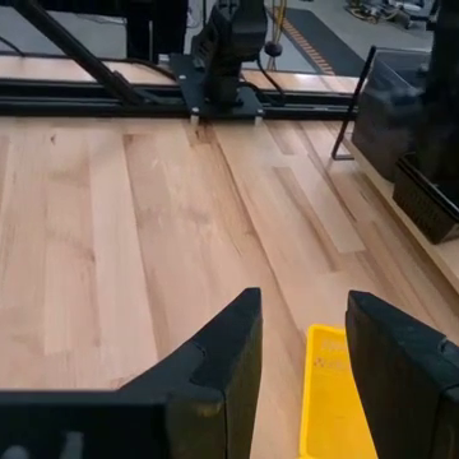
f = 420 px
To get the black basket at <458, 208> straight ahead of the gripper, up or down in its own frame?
down
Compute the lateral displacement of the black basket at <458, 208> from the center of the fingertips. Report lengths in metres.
right 0.203m
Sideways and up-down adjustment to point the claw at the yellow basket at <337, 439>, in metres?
right 0.046m, down 0.232m
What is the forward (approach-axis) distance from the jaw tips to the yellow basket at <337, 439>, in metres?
~0.169m
